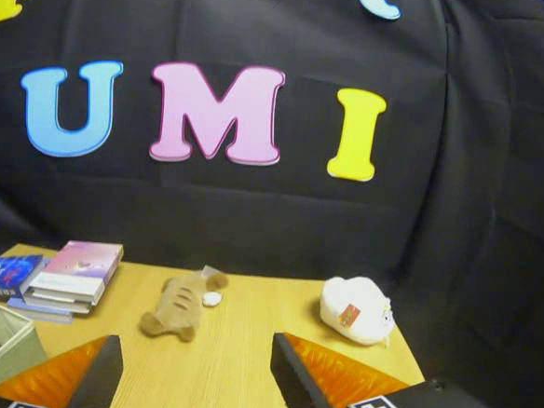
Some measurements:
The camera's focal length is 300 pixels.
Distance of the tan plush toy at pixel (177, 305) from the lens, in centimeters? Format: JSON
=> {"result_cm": 56.1}
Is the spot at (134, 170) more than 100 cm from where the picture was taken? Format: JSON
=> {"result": false}
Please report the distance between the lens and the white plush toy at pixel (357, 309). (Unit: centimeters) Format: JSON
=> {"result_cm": 54.5}
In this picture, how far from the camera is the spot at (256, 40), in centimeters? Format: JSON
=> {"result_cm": 74.3}
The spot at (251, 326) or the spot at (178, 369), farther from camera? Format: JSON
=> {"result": "spot at (251, 326)"}
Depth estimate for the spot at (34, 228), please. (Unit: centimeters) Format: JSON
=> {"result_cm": 82.6}
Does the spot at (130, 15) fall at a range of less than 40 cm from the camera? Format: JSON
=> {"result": false}
